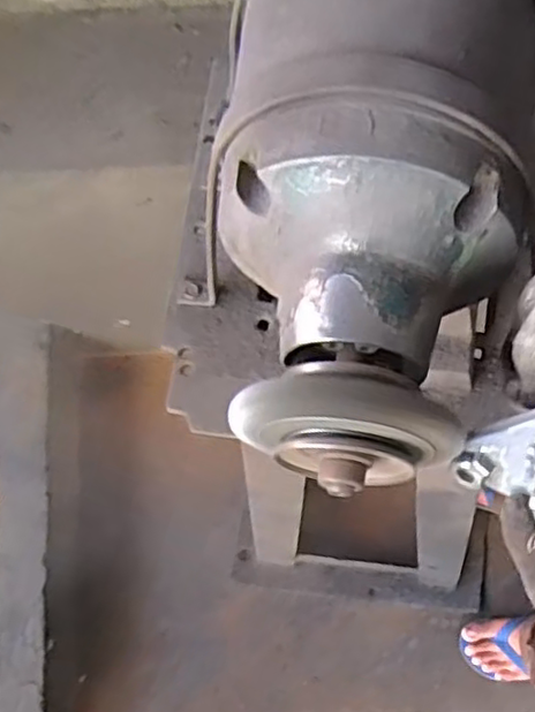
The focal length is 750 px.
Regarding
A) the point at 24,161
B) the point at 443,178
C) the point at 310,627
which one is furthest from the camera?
the point at 310,627

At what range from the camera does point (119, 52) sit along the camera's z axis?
0.99 meters

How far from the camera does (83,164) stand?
3.157 ft

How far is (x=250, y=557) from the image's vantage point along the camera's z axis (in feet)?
4.22

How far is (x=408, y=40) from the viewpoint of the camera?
363mm

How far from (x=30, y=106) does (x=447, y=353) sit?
2.166 ft

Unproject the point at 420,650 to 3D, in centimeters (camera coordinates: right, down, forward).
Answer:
(25.6, 49.4, 116.9)

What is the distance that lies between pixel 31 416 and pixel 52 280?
0.22m

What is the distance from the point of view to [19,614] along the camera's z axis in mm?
1153

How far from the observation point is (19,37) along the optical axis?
99.8cm

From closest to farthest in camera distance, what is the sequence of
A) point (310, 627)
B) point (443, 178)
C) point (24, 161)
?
point (443, 178) → point (24, 161) → point (310, 627)

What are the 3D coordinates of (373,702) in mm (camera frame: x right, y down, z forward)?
(174, 577, 1148)

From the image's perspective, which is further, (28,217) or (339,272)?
(28,217)

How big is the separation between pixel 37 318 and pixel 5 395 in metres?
0.14

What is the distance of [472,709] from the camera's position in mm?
1116

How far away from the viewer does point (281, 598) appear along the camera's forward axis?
1.25 metres

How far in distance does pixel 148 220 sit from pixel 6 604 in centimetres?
62.0

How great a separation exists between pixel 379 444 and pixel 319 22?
7.45 inches

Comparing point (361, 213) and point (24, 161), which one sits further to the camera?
point (24, 161)

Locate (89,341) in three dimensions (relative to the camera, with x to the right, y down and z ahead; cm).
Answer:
(-31.0, -1.1, 141.3)

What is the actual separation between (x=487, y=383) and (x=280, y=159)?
10.12 inches

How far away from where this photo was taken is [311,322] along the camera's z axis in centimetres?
37.0
